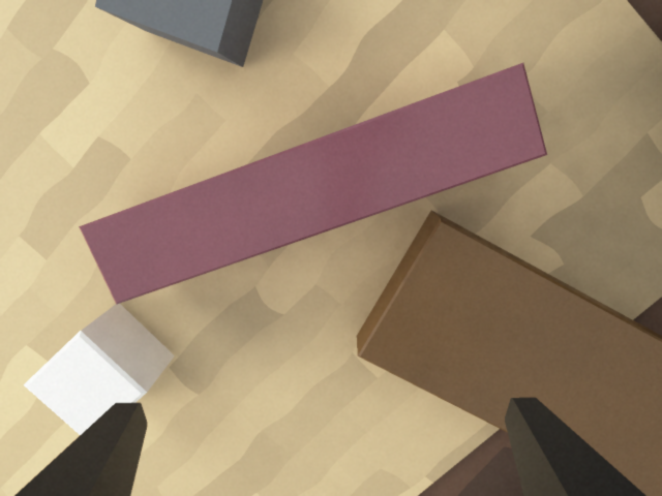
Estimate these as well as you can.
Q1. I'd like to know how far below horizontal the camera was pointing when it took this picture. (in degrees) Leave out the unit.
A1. 76

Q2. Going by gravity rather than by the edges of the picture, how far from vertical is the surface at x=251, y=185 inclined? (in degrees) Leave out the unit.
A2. 90

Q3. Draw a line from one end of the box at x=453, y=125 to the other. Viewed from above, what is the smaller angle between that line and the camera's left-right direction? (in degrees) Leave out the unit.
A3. 20

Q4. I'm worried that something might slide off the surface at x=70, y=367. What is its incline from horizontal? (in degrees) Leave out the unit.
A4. 0

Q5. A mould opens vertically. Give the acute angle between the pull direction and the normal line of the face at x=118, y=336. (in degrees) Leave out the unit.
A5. 90

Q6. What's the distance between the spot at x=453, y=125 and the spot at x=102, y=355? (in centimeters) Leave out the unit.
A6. 13.9

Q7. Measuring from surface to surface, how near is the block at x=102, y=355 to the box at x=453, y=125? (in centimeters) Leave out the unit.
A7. 2.0

